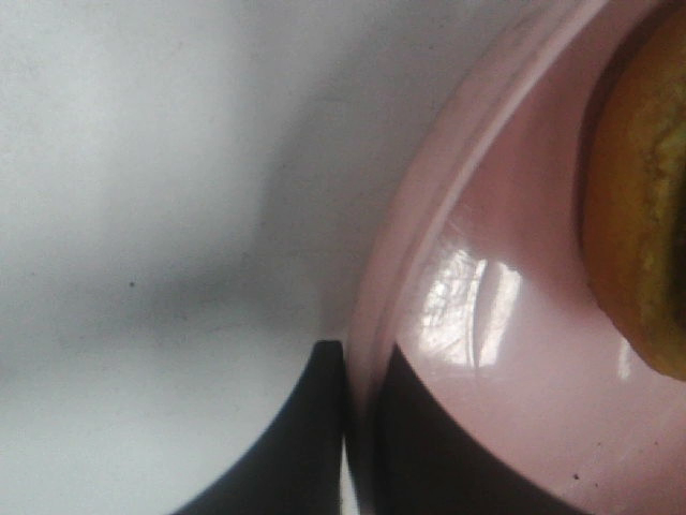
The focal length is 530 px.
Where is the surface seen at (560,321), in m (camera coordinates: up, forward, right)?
(-0.021, 0.138, 0.056)

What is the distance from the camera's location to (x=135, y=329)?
0.121 meters

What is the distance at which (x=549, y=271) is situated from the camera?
13.2 centimetres

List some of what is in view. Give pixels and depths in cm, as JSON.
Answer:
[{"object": "burger", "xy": [643, 193], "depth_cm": 11.0}, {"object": "round pink plate", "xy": [504, 355], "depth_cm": 13.6}]

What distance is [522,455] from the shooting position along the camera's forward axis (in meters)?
0.147

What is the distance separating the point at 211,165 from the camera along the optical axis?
11.3 centimetres

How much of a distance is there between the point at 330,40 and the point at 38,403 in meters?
0.101

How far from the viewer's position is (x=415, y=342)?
12.3 centimetres

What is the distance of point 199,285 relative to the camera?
0.122 m

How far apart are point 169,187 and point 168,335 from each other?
1.39 inches

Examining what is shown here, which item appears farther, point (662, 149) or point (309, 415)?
point (662, 149)

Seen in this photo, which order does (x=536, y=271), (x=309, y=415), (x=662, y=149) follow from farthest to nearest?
(x=536, y=271) > (x=662, y=149) > (x=309, y=415)

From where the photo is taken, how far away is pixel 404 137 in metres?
0.127

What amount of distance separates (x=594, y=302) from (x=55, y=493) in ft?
0.461

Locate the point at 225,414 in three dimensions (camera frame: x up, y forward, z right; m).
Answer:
(-0.045, 0.137, -0.030)

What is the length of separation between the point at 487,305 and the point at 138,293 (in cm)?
8.1

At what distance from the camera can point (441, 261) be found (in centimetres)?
11.9

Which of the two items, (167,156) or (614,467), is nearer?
(167,156)
